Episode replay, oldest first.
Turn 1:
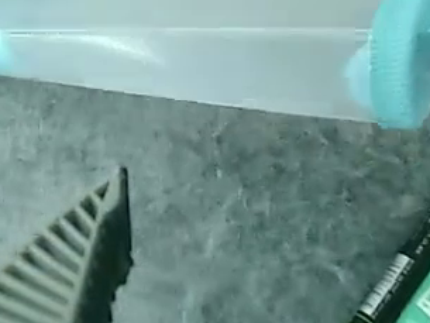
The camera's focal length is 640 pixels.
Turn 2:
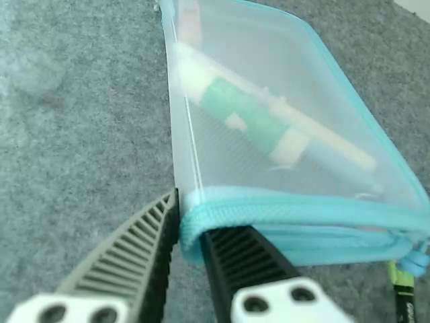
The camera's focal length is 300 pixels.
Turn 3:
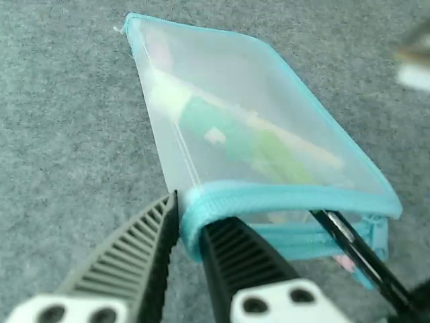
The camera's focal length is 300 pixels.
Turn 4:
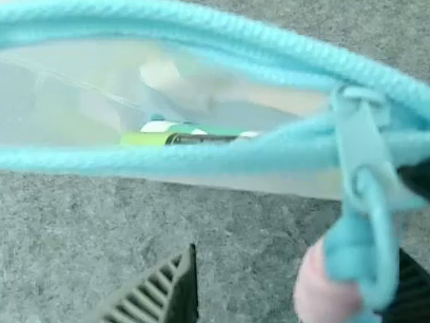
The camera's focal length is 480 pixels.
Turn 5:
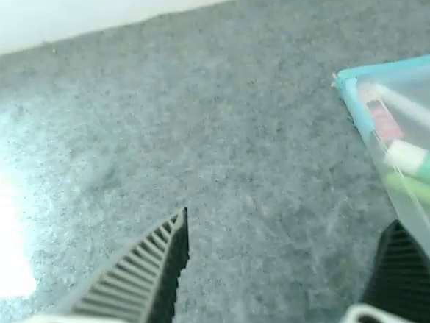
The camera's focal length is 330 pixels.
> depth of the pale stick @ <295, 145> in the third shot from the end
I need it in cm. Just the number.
19.3
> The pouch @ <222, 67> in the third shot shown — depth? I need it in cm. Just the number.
22.0
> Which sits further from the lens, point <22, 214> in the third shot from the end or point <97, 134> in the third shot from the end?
point <97, 134> in the third shot from the end
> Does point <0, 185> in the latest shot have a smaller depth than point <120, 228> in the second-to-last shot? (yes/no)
No
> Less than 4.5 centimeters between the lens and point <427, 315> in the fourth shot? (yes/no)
No
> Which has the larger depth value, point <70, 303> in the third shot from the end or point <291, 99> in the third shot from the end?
point <291, 99> in the third shot from the end
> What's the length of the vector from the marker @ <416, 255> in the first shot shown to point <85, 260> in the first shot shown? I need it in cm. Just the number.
15.3
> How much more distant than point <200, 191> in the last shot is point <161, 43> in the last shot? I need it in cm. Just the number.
9.0
